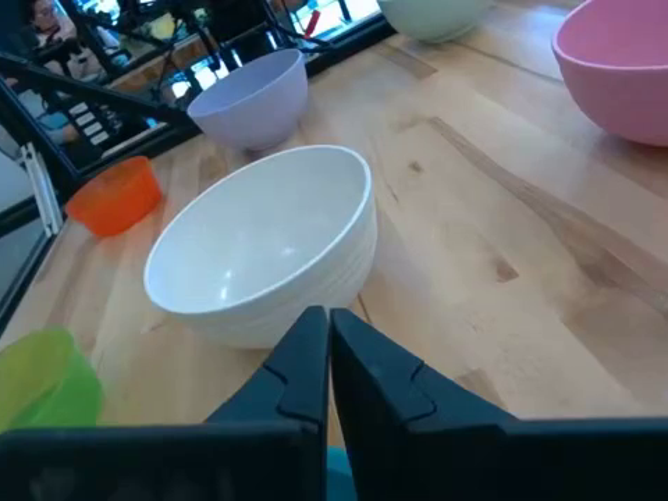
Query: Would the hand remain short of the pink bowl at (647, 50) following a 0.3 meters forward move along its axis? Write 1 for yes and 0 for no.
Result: 0
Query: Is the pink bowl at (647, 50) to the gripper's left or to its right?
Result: right
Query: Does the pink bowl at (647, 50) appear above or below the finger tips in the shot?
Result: above
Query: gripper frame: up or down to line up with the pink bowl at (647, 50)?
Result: up
